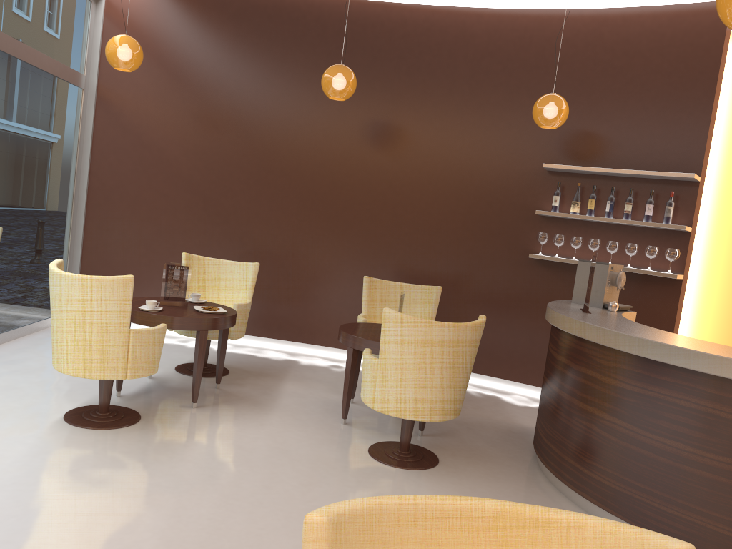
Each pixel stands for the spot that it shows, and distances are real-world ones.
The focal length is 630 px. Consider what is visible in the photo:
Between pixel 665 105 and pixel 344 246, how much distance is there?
11.0 feet

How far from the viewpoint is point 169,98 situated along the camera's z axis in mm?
6804

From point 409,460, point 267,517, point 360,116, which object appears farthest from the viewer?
point 360,116

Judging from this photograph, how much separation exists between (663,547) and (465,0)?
20.6ft

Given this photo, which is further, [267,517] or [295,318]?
[295,318]

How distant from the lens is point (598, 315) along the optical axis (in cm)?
423

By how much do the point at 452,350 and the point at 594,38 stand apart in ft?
12.6

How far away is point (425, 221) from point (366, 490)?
11.7 ft

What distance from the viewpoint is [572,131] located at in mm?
6144

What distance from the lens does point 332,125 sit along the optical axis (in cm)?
676

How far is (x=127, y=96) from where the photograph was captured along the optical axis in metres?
6.80

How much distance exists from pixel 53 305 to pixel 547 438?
3.26 meters

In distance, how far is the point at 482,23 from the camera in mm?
6413

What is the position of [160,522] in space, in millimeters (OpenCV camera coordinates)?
(-967, 1165, 2982)

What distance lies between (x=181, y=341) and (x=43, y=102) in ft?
8.76

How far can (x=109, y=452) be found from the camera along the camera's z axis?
145 inches

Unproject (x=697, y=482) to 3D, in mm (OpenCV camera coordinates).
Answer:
(1666, 1044, 3188)

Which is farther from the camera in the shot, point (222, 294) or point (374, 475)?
point (222, 294)

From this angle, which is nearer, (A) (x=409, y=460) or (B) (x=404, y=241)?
(A) (x=409, y=460)

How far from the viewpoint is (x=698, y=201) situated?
18.5 ft

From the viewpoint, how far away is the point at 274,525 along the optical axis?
3.09 meters

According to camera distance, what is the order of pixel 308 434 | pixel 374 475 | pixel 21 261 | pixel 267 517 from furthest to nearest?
pixel 21 261 → pixel 308 434 → pixel 374 475 → pixel 267 517

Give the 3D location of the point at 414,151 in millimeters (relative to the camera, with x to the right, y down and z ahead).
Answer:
(513, -1293, 6645)
